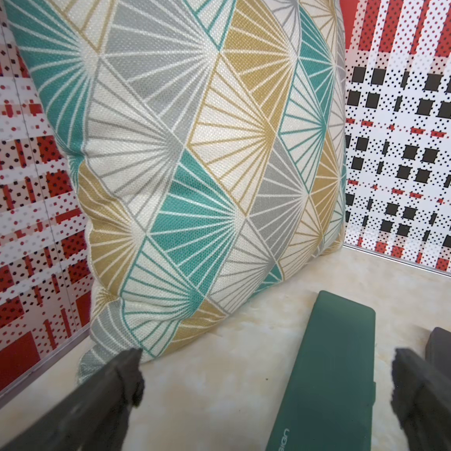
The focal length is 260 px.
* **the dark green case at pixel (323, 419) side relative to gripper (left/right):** right
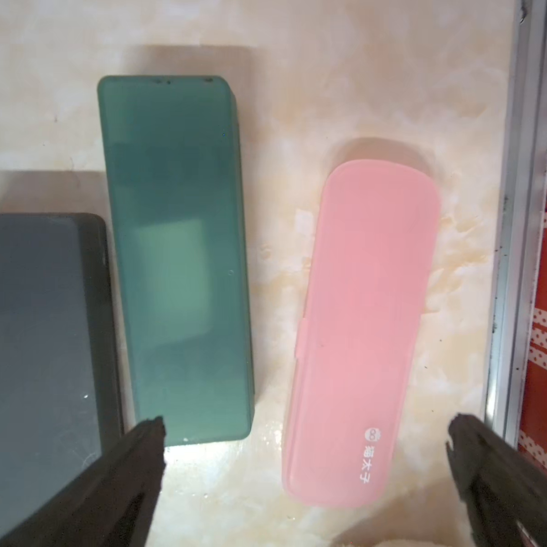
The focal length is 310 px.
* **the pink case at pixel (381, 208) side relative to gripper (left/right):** right
